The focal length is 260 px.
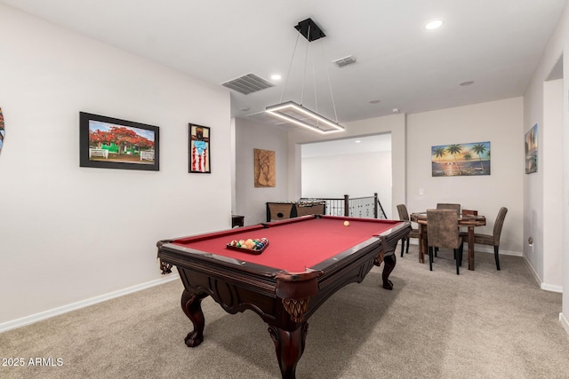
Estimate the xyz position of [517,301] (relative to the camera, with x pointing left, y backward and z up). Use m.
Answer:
(-2.47, -2.79, -1.19)

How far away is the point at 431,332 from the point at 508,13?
2.94 meters

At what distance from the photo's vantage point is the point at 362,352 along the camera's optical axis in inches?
76.7

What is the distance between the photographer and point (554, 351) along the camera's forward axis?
195 cm

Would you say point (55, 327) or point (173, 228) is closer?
point (55, 327)

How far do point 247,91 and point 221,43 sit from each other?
1417 mm

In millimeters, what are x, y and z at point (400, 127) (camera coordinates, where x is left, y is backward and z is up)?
(-2482, -5645, 1331)

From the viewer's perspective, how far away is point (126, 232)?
10.3 ft

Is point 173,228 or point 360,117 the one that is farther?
point 360,117

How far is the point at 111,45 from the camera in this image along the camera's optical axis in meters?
2.99

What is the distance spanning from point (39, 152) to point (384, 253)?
3.36 metres

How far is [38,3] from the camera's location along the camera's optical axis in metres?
2.33

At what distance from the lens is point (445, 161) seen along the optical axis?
5340 millimetres

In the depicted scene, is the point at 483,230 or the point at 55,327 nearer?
the point at 55,327

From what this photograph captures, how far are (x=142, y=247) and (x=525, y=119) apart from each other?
20.4 ft

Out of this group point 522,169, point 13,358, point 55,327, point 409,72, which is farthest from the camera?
point 522,169

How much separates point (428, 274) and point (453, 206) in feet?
6.69

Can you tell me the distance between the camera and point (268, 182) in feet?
21.8

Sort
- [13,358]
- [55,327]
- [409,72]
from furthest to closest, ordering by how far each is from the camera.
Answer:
[409,72] > [55,327] > [13,358]

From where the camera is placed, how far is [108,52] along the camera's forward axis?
2.97 metres

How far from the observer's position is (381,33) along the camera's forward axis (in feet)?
8.96

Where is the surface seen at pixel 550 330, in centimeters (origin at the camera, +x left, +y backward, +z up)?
(-224, -222, -119)

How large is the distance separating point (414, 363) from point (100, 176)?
3.42 m
